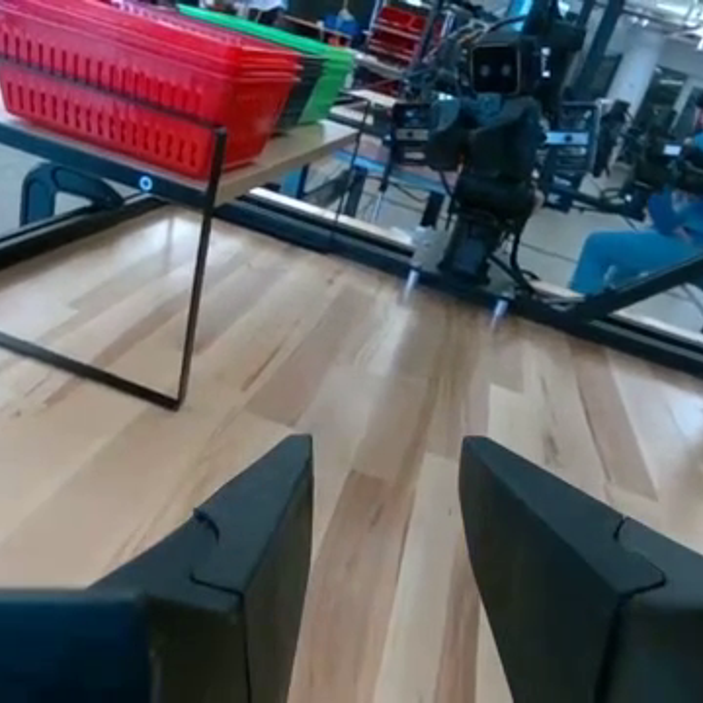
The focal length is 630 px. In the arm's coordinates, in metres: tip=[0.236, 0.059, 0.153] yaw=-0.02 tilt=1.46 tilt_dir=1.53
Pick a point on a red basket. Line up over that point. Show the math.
Red basket: at (94, 41)
Spot straight below the gripper: below the picture
Offset right in the picture ≈ -0.149 m
Offset up in the picture ≈ 0.262 m
Picture right, in the arm's axes = (cos(yaw), sin(yaw)) = (cos(-0.02), sin(-0.02)) = (1.000, -0.020)
Picture up, in the arm's axes = (-sin(yaw), cos(yaw)) = (0.020, 1.000)
Move = offset right * picture right + offset up * picture up = -0.149 * (1.000, -0.020) + 0.262 * (0.020, 1.000) = (-0.144, 0.265) m
New position = tip + move = (0.236, 0.059) + (-0.144, 0.265) = (0.092, 0.324) m
Distance to move = sqrt((-0.144)^2 + 0.265^2) = 0.302 m
Lined up before moving (within 0.02 m)? 0.302 >= 0.02, so no
